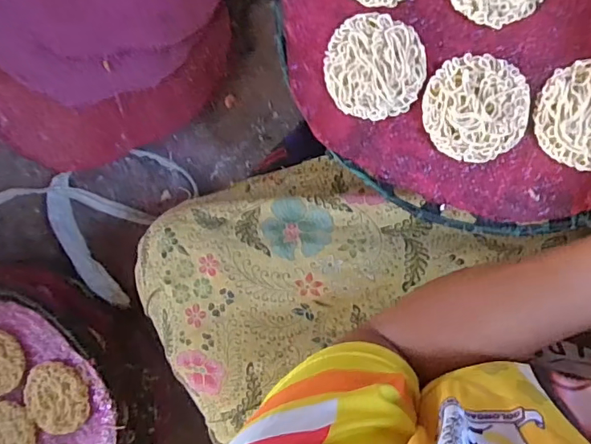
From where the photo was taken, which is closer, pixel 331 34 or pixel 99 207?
pixel 331 34

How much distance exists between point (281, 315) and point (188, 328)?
9.2 centimetres

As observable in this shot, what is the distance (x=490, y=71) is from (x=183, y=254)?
1.039ft

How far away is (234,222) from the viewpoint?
0.493m

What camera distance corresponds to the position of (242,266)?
18.44 inches

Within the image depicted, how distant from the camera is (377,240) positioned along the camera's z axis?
17.38 inches

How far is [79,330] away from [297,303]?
11.21 inches

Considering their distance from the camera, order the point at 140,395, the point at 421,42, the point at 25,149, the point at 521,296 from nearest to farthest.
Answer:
the point at 521,296 → the point at 421,42 → the point at 140,395 → the point at 25,149

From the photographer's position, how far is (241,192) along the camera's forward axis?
54.8cm

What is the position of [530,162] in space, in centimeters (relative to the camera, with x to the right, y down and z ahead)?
(17.3, -4.4, 35.3)

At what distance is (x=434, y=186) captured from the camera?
0.373 m

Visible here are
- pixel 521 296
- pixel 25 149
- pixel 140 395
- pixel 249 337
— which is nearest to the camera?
pixel 521 296

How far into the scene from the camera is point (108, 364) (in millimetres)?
607

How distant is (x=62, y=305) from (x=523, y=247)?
499 mm

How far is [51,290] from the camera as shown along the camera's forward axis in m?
0.606

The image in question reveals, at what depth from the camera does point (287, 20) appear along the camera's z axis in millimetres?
402

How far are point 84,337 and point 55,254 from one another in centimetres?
12.3

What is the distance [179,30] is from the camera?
0.642m

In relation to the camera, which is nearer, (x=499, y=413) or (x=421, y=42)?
(x=499, y=413)

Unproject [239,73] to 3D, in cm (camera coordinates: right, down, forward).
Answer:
(-6.4, -17.8, 63.4)

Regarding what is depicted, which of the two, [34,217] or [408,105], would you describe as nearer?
[408,105]

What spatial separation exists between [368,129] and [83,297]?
1.389 feet

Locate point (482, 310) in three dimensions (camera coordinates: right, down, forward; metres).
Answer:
(0.133, 0.063, 0.339)
